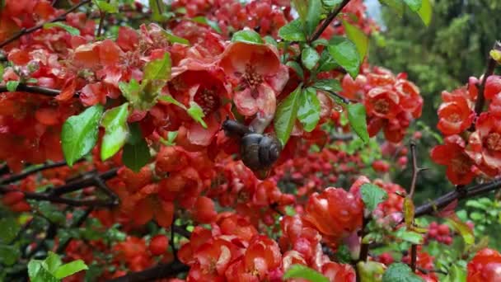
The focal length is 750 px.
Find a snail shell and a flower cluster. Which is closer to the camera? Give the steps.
Snail shell: at (259, 151), depth ≈ 36.6 cm
Flower cluster: at (385, 101), depth ≈ 56.1 cm
Comparison: 36.6 < 56.1
Closer to the camera: snail shell
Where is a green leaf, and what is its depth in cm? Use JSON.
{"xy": [81, 133], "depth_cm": 33.3}
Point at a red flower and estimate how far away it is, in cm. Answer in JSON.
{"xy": [255, 77], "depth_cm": 38.3}
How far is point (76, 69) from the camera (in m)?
0.373
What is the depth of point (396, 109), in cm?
55.7
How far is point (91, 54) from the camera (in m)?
0.371
